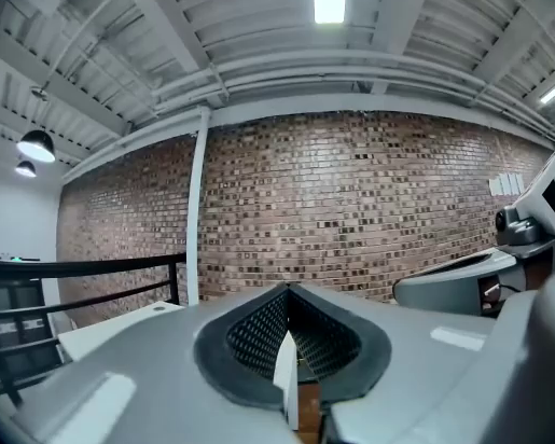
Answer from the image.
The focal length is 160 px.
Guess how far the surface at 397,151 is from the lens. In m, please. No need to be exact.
1.27 m
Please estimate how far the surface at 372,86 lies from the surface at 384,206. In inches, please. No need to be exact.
53 in
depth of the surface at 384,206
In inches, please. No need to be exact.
50 in
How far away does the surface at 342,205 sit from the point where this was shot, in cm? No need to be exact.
133 cm
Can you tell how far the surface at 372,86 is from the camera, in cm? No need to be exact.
126 cm
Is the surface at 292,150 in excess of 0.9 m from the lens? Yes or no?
Yes
